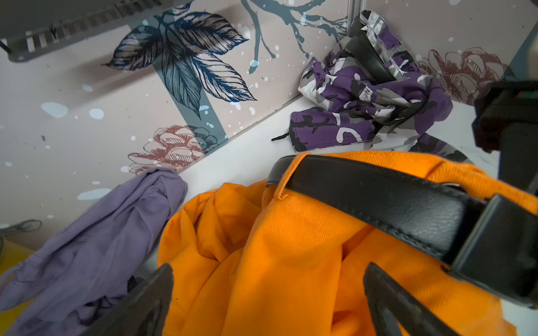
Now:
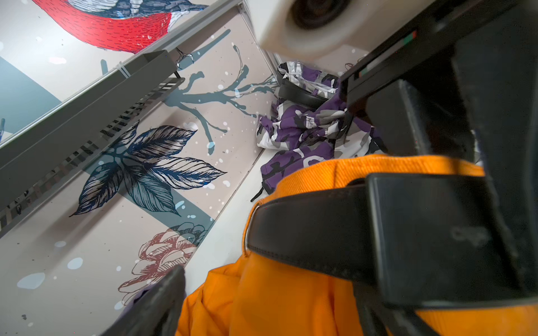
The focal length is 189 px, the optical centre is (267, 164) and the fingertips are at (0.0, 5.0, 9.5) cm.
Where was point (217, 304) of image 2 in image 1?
[226, 212]
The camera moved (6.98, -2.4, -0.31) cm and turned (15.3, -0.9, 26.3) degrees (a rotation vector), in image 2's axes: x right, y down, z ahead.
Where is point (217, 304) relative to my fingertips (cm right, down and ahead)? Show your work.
Match in image 1: (226, 212)
Lens distortion: small
Corrected for the turn = (226, 212) rotated by (-15.3, 0.9, -26.3) degrees = (265, 284)
Disparity in x = 265 - 217 = 48 px
Pixels from centre = 265 - 267 = -2 px
Depth = (focal length · move right - pixels from centre · move ahead) / disparity = (189 · 6.98 - (-2) · (-0.31)) / 48 = (1319.22 - 0.62) / 48 = 1318.6 / 48 = 27.5 cm
Right of the camera ≈ -7.3 cm
Down from the camera ≈ 19.1 cm
Offset = (right, down, depth) - fingertips = (-7.3, 19.1, 27.5) - (0.0, 5.0, 9.5) = (-7.3, 14.1, 18.0) cm
If I closed now, would that point be between the fingertips? no
